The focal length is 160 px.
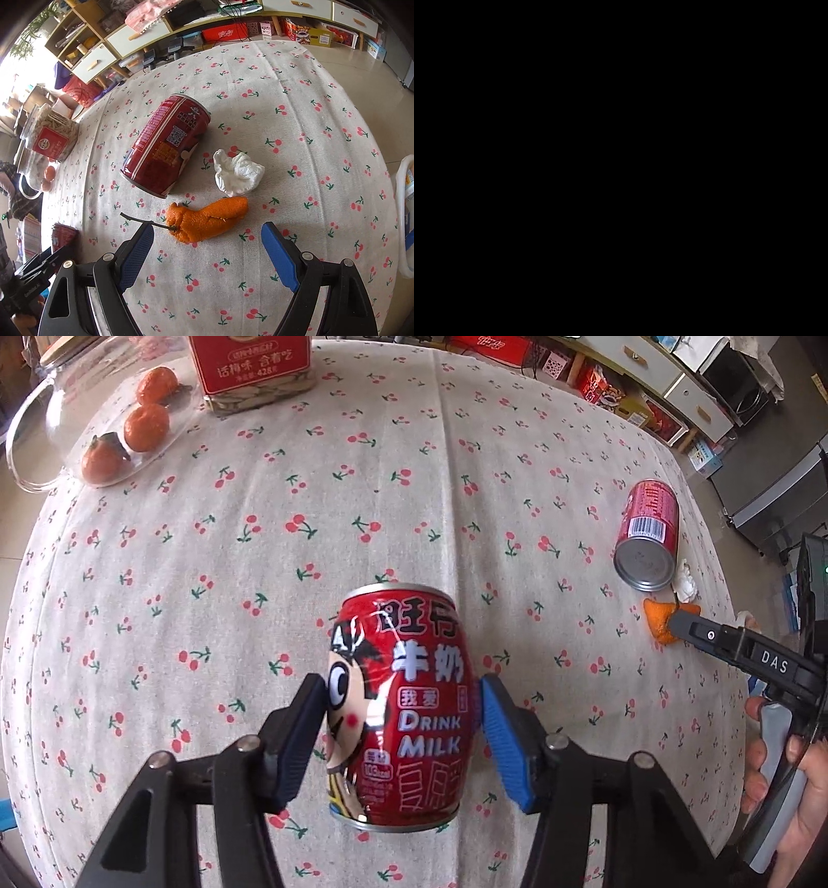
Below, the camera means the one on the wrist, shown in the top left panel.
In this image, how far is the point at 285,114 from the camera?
138 millimetres

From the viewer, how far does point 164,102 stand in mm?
126

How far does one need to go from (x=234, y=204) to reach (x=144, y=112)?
0.184 metres

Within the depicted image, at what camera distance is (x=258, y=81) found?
0.515ft

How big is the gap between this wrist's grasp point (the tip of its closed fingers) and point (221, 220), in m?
0.018

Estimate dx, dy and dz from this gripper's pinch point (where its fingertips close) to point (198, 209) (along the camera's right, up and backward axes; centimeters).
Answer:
(-1.0, 1.2, -1.2)

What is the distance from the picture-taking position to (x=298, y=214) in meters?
0.113

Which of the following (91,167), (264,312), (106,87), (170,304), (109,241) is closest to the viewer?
(264,312)

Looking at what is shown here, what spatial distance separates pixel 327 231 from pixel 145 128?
0.178 metres

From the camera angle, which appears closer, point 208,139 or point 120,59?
point 208,139

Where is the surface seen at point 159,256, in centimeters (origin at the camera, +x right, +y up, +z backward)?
(-4.9, -7.3, -14.0)

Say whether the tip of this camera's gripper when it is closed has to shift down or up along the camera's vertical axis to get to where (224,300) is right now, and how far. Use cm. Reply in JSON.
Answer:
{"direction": "down", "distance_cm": 6.7}

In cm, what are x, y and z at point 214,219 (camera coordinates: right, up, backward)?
(0.5, -2.8, -11.7)

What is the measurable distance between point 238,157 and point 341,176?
0.100 meters

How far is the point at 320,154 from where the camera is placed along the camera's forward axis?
118 mm

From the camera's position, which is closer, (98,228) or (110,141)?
(98,228)

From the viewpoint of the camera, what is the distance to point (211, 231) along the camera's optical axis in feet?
0.382

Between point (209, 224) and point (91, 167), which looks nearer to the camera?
point (209, 224)

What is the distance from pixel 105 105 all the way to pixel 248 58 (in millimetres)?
280

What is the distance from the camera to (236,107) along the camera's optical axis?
0.157 meters

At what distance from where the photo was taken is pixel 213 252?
0.127m

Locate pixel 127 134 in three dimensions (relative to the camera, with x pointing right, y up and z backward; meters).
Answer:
(-0.116, 0.068, -0.201)

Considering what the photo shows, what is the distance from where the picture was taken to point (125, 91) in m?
0.244

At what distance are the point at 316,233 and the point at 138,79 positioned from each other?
358mm

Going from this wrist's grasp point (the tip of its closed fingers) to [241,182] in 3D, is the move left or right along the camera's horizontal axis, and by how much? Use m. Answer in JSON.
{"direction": "right", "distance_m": 0.025}

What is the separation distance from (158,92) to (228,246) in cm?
22.7

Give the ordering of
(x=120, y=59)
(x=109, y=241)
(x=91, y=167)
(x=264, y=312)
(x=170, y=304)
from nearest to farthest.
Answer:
(x=264, y=312) < (x=170, y=304) < (x=109, y=241) < (x=91, y=167) < (x=120, y=59)
